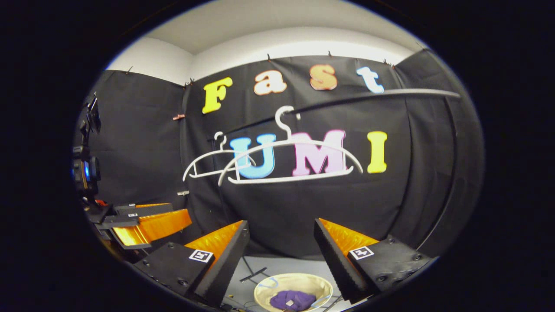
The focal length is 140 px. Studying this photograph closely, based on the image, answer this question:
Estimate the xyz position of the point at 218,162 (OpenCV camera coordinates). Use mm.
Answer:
(-443, 24, 954)

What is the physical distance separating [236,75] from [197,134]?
0.635 m

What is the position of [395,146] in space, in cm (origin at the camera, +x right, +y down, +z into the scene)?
(79.6, -9.9, 69.1)

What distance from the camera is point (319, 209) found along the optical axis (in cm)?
82.5

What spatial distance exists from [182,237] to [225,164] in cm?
89.4

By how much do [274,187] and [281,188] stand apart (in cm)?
4.8

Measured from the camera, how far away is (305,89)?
81.0cm

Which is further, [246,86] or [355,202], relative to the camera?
[246,86]

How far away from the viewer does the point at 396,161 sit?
691 mm

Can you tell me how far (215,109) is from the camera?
0.930 m

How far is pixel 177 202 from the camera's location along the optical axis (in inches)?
33.61

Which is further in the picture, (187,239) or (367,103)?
(187,239)

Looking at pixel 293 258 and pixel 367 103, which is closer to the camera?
pixel 367 103

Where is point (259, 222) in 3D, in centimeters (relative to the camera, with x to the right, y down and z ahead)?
(-14.3, 54.7, 96.3)

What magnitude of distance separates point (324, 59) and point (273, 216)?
4.677ft

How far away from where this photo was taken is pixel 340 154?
78.0 centimetres

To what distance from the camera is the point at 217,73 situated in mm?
926

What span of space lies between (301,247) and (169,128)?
153.0 centimetres

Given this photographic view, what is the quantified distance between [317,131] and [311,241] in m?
0.912

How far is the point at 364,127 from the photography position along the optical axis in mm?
742

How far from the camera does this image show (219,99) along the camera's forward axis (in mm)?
925
